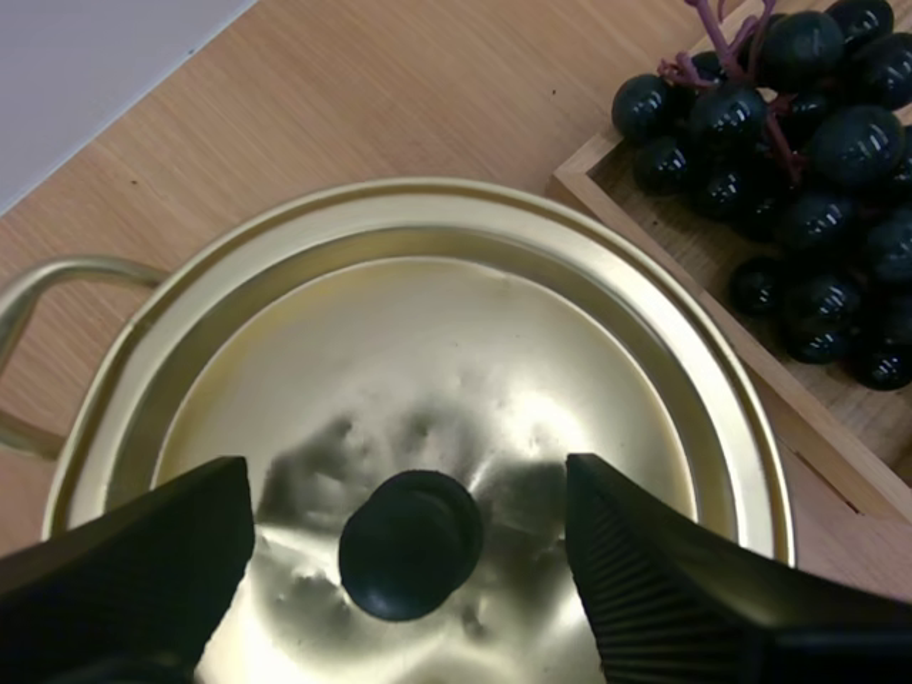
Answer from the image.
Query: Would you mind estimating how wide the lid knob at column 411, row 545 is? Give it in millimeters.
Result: My estimate is 24 millimeters.
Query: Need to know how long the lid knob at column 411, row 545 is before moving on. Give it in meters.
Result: Looks like 0.03 meters.
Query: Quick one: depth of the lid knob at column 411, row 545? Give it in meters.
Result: That's 0.10 meters.
